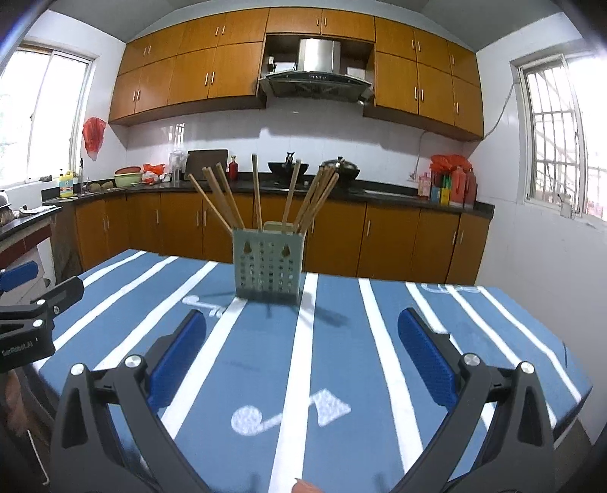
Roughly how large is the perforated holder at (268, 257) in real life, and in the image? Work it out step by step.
True size ≈ 15.7 cm
Edge pixels: (263, 300), (269, 221)
Size in the image = sqrt((269 - 263)^2 + (300 - 221)^2) = 79 px
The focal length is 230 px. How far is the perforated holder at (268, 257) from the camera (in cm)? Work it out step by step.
Distance from the camera = focal length * true size / size in the image = 230 * 15.7 / 79 = 45.7 cm
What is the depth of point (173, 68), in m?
1.356
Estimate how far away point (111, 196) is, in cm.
131.8
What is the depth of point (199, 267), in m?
0.561
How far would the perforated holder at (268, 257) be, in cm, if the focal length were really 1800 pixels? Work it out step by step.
Distance from the camera = focal length * true size / size in the image = 1800 * 15.7 / 79 = 357.7 cm
